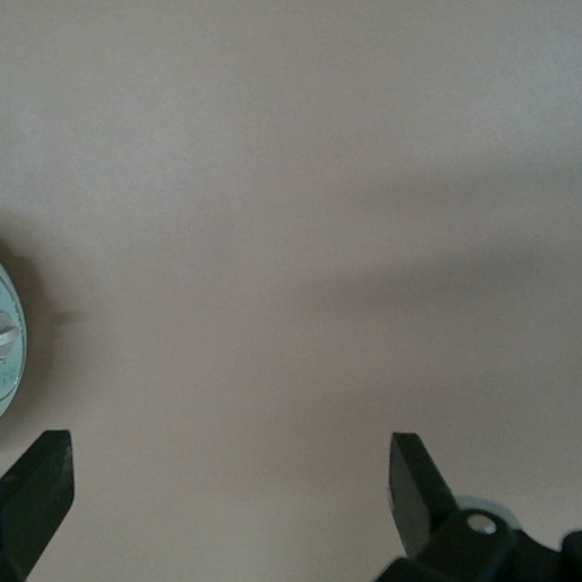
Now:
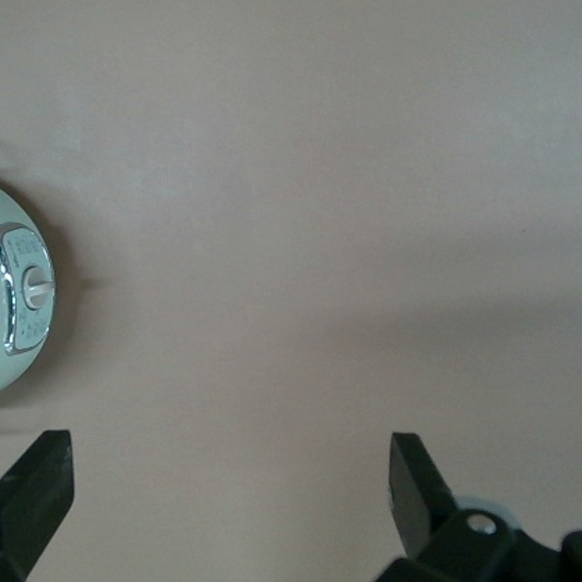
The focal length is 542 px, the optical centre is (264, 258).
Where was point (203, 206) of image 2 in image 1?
[182, 227]
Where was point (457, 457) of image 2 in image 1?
[471, 480]
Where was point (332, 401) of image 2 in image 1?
[334, 429]
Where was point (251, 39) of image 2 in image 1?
[224, 37]
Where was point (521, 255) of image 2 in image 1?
[535, 262]
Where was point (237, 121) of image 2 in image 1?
[214, 131]
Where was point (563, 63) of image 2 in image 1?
[576, 46]
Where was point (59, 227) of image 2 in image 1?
[25, 258]
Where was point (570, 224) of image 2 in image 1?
out of view
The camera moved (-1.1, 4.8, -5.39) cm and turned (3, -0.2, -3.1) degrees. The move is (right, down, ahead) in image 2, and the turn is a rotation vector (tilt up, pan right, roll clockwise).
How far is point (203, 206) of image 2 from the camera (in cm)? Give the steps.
Same point in image 1: (182, 227)
Lens distortion: small
Corrected for the turn = (182, 227) rotated by (-3, 0.2, 3.1) degrees = (185, 251)
Disparity in y = 251 - 206 = 45 px
Pixels from centre = 251 - 258 = -7 px
Depth = (focal length · move down - pixels from centre · move ahead) / disparity = (542 · 4.8 - (-7) · (-5.39)) / 45 = (2601.6 - 37.73) / 45 = 2563.87 / 45 = 57.0 cm
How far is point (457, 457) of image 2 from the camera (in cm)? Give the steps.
Same point in image 1: (471, 480)
Lens distortion: small
Corrected for the turn = (471, 480) rotated by (-3, 0.2, 3.1) degrees = (465, 526)
Disparity in y = 526 - 457 = 69 px
Pixels from centre = 526 - 258 = 268 px
Depth = (focal length · move down - pixels from centre · move ahead) / disparity = (542 · 4.8 - 268 · (-5.39)) / 69 = (2601.6 - (-1444.52)) / 69 = 4046.12 / 69 = 58.6 cm
